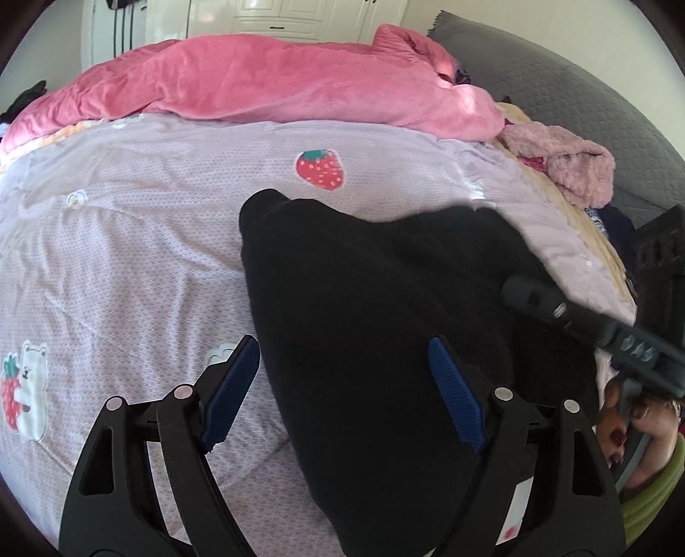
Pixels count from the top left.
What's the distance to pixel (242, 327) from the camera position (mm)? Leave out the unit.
174
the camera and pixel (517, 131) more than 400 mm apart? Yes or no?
yes
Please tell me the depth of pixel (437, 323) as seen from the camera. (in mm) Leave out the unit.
151
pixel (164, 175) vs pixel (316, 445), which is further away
pixel (164, 175)
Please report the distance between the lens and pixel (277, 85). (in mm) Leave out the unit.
303
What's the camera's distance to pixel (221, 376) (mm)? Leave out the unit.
80
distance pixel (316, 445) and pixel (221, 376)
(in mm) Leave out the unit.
58
